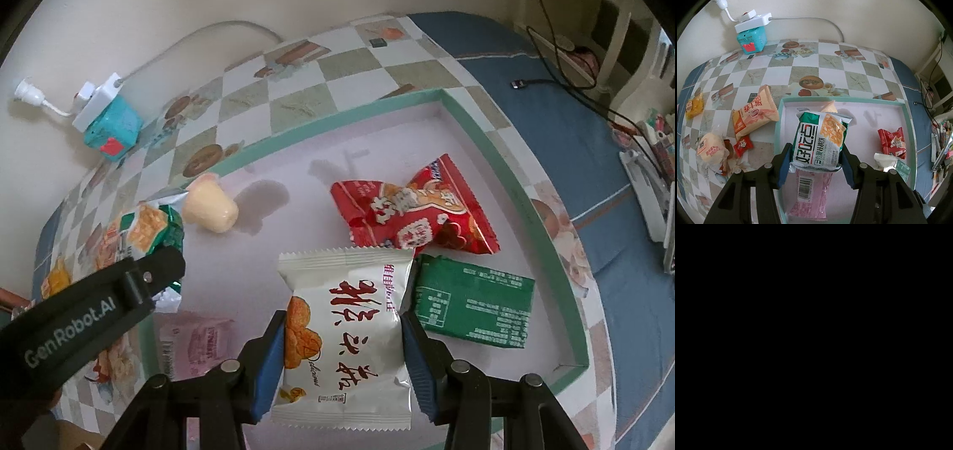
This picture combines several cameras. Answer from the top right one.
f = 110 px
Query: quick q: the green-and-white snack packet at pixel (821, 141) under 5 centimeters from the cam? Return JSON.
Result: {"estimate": false}
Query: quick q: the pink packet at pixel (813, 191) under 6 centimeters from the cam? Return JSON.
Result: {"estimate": false}
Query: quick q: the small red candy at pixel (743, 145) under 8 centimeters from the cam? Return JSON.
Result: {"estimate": false}
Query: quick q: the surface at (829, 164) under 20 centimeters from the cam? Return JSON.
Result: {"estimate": true}
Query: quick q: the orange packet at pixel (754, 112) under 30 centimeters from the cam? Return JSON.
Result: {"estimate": true}
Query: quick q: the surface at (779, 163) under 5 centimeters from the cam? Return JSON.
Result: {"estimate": false}
